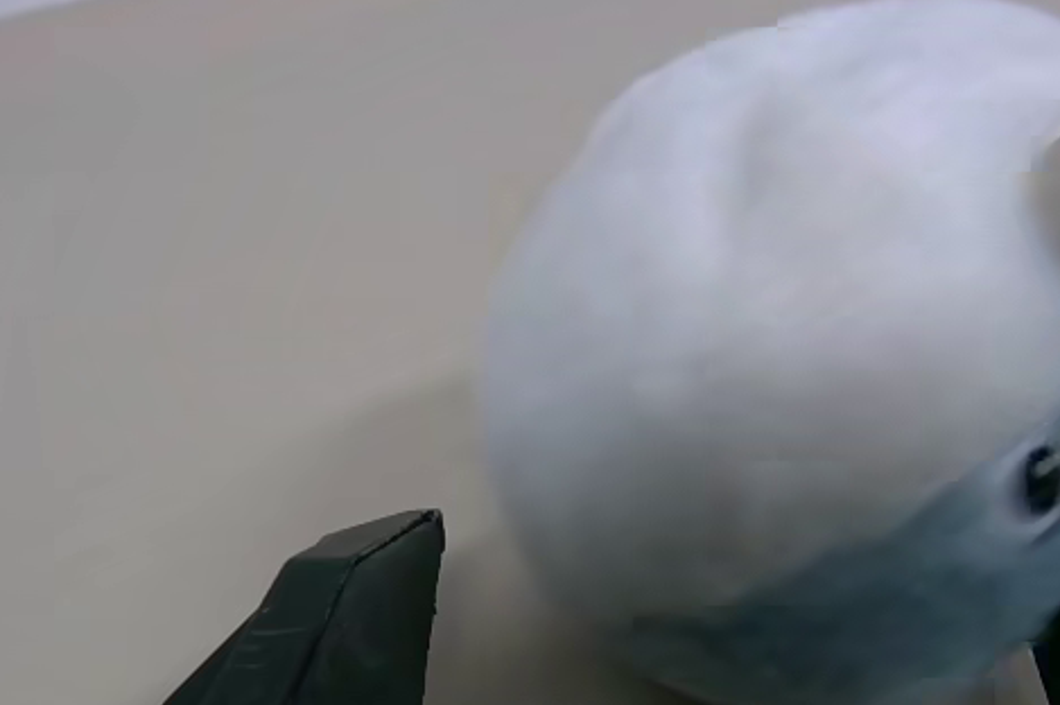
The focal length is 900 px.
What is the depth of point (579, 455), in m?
0.070
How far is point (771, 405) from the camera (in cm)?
6.4
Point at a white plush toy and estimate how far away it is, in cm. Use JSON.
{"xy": [871, 306], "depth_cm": 6.2}
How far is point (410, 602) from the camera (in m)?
0.090
